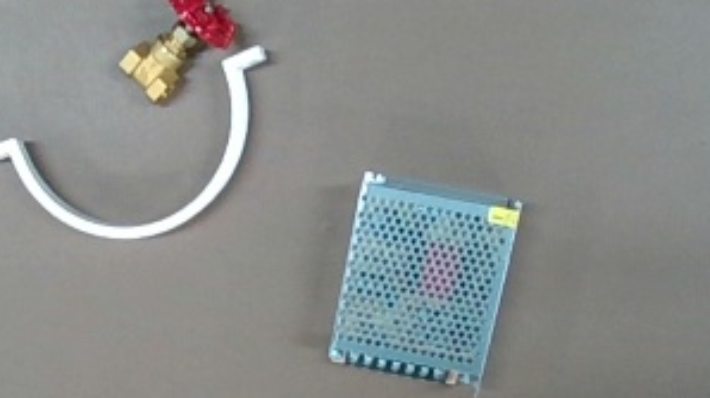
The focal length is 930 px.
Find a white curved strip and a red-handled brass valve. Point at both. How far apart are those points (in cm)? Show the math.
White curved strip: at (10, 151), depth ≈ 61.2 cm
Red-handled brass valve: at (153, 63), depth ≈ 59.1 cm
Offset in the image plane ≈ 11.1 cm
Depth offset = 61.2 − 59.1 = 2.1 cm
Straight-line distance = √(offset in the image plane² + depth offset²) = √(11.1² + 2.1²) = 11.3 cm
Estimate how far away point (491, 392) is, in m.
0.636
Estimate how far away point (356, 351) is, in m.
0.614
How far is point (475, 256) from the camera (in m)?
0.581
